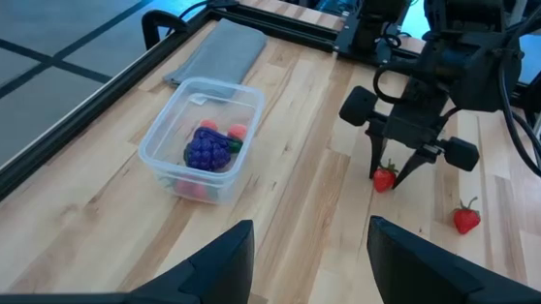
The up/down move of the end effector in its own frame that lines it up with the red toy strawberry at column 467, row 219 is 146 mm down.
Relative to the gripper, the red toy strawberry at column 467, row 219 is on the right.
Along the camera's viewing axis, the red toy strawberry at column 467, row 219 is 431 mm out.
